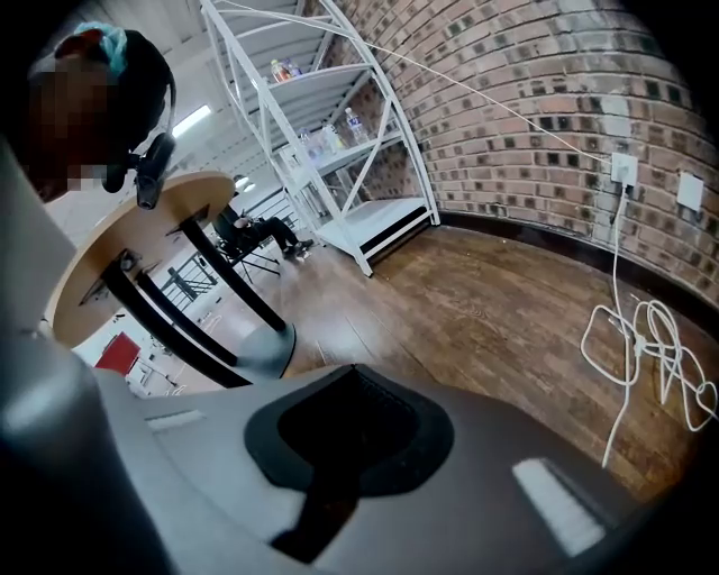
Q: How far away from the viewer does the point at (474,309) sit?
A: 47.3cm, roughly.
Q: camera to the point at (474,242) distance pls
A: It's roughly 68.1cm from the lens.
Q: I'd like the distance from the camera to the point at (303,251).
A: Looks like 169.3cm.
Q: Which is closer to where the photo was taken from, the point at (427,156) or the point at (478,372)?
A: The point at (478,372) sits closer.
Q: How long would a straight line from the point at (303,251) to the point at (218,350) be?
A: Around 122.8cm, point to point.
